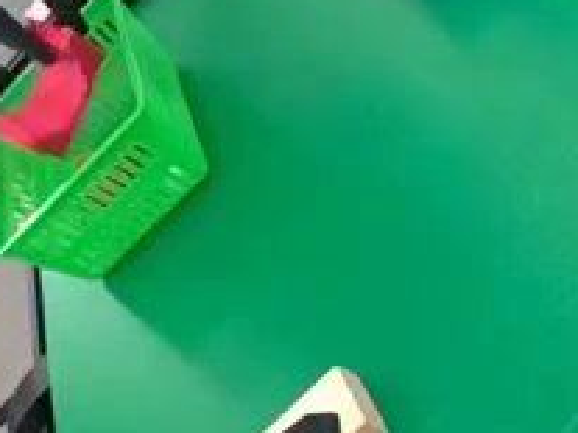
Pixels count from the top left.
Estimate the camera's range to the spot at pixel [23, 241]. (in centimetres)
44.8 cm
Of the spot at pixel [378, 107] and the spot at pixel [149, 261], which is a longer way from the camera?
the spot at pixel [149, 261]
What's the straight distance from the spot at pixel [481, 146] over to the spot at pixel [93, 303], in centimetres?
24.5 cm
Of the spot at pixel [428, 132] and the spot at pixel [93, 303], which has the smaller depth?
the spot at pixel [428, 132]
